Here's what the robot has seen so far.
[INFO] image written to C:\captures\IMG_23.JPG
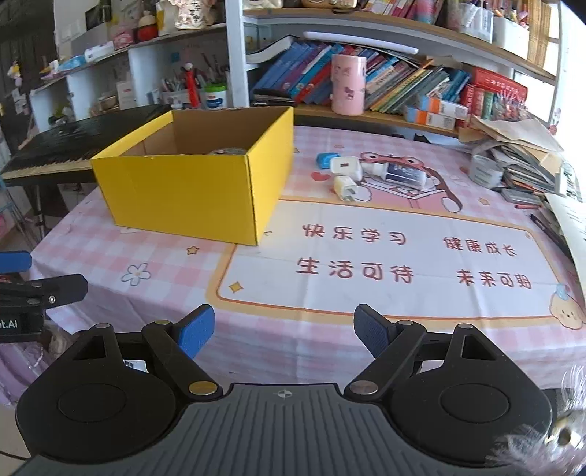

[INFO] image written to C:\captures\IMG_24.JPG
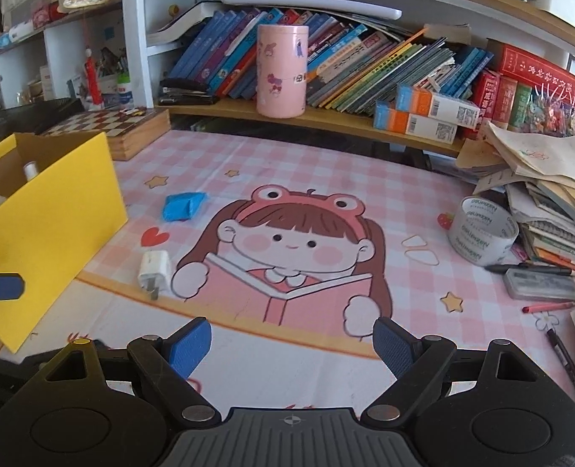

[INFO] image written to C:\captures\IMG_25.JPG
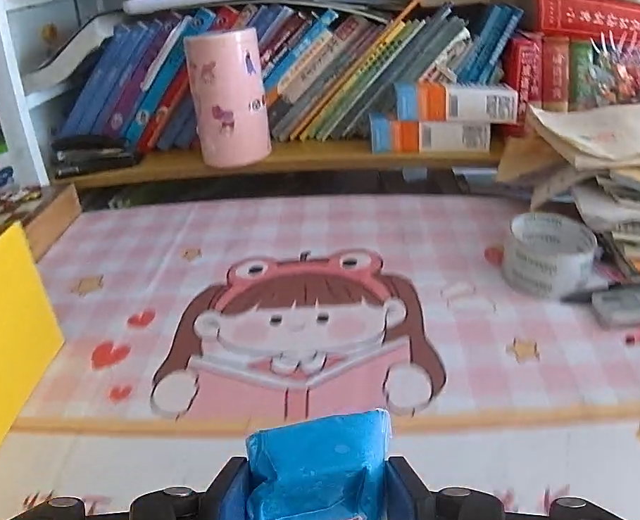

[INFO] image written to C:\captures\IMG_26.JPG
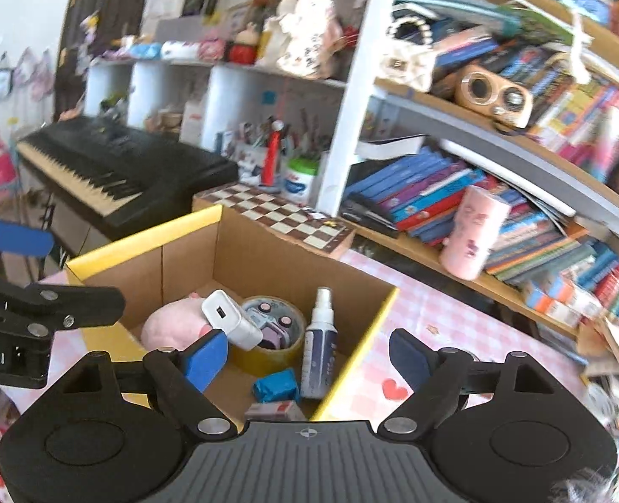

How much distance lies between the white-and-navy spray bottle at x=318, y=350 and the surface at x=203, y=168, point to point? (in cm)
53.0

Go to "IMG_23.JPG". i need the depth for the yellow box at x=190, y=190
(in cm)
28.7

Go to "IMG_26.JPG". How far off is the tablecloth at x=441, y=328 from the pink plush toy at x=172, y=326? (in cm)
39.4

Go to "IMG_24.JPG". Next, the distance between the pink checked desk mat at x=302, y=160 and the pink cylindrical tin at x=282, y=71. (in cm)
15.1

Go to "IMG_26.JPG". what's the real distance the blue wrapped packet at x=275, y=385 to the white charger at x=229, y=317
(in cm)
8.0

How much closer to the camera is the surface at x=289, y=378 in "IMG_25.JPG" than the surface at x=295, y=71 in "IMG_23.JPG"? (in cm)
30.5

